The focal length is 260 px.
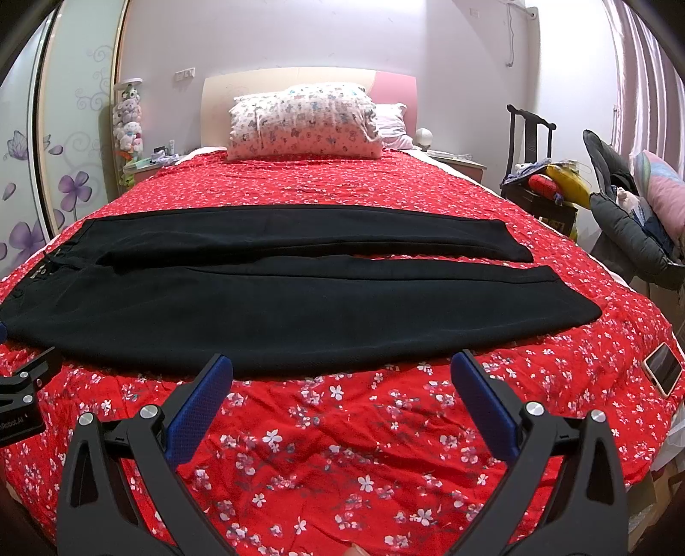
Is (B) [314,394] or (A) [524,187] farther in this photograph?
(A) [524,187]

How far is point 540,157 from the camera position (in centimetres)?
135.4

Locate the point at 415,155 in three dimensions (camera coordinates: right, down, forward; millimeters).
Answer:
(397, -672, 1298)

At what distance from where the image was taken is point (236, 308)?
218 mm

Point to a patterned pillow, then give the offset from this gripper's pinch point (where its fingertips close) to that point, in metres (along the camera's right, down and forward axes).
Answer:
(304, 124), offset (-0.158, -0.657, 0.804)

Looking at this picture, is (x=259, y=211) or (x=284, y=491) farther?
(x=259, y=211)

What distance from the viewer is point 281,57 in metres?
1.272

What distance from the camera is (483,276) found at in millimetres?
289

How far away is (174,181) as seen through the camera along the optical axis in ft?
2.473

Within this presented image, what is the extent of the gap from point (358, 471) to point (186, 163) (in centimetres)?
136.0

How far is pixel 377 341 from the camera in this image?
196 millimetres

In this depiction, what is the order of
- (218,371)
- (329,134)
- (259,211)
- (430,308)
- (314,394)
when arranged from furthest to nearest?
(329,134) → (259,211) → (430,308) → (314,394) → (218,371)

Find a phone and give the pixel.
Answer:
(662, 368)

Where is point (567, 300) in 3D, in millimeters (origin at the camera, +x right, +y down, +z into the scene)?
(288, 29, 248)

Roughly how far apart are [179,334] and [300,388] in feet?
0.369

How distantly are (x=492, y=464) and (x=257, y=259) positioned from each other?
30.3 cm

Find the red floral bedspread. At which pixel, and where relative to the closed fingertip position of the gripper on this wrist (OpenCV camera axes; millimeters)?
(343, 449), offset (-1, 52, -14)

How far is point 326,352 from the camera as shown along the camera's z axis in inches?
6.69

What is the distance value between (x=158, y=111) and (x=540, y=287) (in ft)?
7.471

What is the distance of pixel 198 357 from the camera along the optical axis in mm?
155
